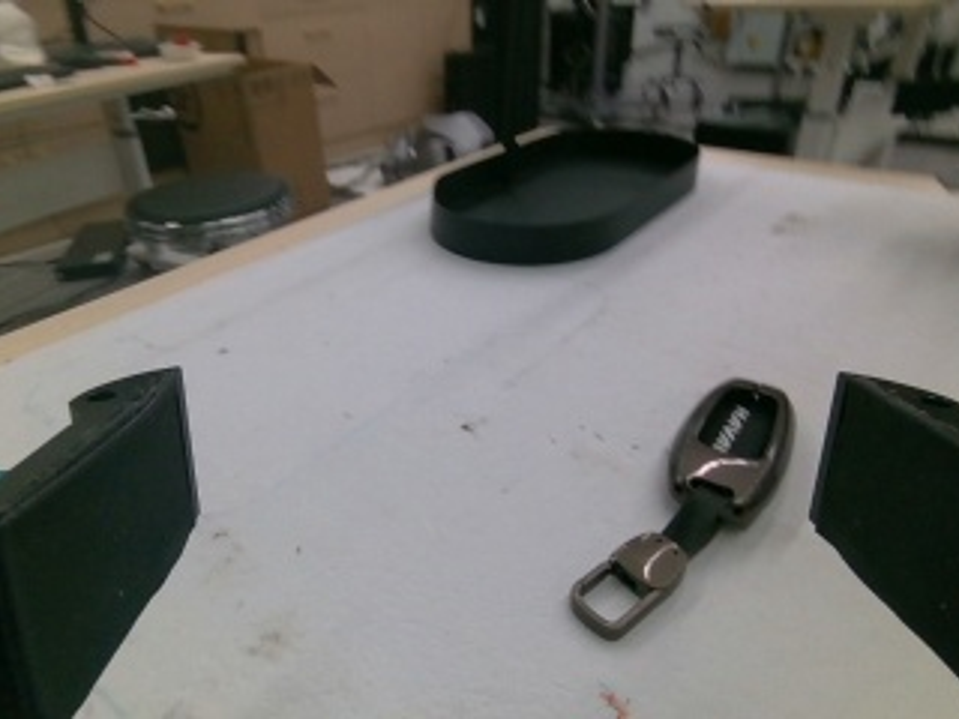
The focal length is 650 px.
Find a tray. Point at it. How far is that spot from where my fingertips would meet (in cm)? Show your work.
Where the fingertips would meet: at (493, 402), depth: about 11.4 cm
Tray: at (540, 205), depth: about 55.4 cm
Ahead = object depth - fingertip depth = 55.4 - 11.4 = 44.0 cm
Right of the fingertips: about 7.8 cm
Down from the fingertips: about -13.9 cm
Distance = sqrt(ahead^2 + right^2 + down^2) = sqrt(44.0^2 + 7.8^2 + (-13.9)^2) = 46.8 cm
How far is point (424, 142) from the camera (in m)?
2.703
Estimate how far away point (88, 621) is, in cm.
6.6
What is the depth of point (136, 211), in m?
1.209
